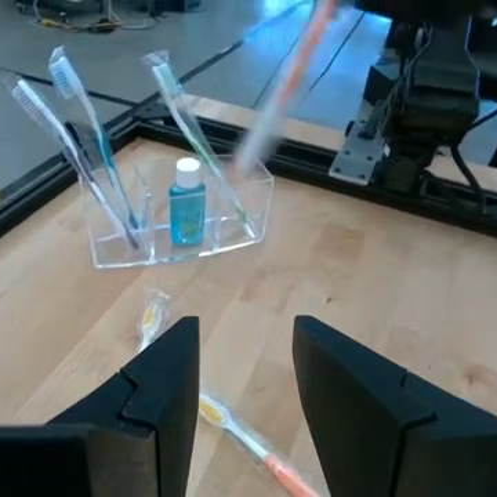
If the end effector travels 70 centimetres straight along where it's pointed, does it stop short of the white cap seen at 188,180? No
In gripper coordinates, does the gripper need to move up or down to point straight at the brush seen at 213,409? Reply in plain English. For pointing at the brush seen at 213,409, the required vertical shift in the gripper's own frame is down.
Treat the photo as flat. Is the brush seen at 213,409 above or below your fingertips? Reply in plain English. In the photo, the brush seen at 213,409 is below the fingertips.
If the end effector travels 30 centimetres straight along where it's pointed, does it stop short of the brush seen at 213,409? No
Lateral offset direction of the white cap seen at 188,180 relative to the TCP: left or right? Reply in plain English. The lateral correction needed for the white cap seen at 188,180 is to the left.
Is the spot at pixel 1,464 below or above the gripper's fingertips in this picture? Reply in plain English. In the picture, the spot at pixel 1,464 is below the gripper's fingertips.
